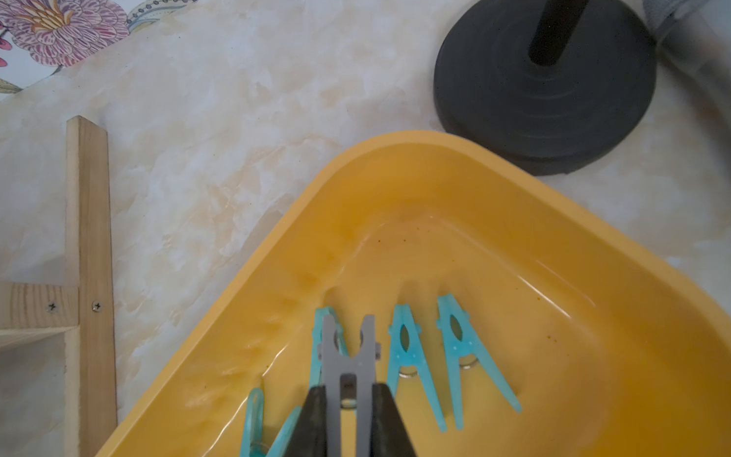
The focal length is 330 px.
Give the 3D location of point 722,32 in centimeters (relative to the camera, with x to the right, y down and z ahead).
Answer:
(15.8, -8.1, 15.4)

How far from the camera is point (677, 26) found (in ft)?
0.544

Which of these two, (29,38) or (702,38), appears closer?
(702,38)

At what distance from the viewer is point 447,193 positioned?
162 millimetres

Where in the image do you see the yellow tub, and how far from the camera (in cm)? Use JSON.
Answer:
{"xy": [650, 372], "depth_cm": 13.7}

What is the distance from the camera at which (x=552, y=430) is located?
155 mm

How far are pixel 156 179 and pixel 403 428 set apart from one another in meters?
0.238

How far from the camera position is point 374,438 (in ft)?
0.250

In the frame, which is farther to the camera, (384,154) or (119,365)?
(119,365)

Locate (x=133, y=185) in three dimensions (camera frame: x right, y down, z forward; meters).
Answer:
(-0.174, -0.030, 0.234)

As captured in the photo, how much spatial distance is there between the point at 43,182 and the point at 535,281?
14.16 inches

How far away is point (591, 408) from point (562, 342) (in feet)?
0.089

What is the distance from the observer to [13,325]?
15.6 centimetres

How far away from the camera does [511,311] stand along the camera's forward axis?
16.8 centimetres

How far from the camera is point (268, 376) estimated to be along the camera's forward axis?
18.1 centimetres

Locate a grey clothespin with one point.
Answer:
(333, 349)

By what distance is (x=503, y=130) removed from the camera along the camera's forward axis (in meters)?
0.181

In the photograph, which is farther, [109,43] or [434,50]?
[109,43]

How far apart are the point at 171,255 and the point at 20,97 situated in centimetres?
23.4
